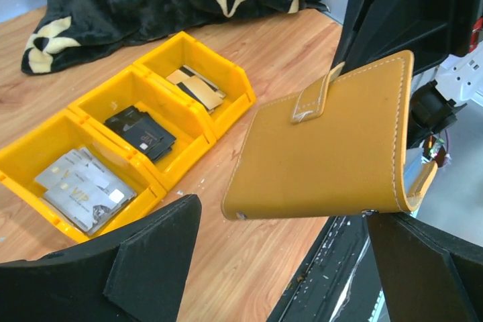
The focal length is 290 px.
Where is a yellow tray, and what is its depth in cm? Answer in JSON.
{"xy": [64, 133], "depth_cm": 41.8}
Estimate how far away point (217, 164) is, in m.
0.508
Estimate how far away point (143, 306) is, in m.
0.091
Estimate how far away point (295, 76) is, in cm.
65.4
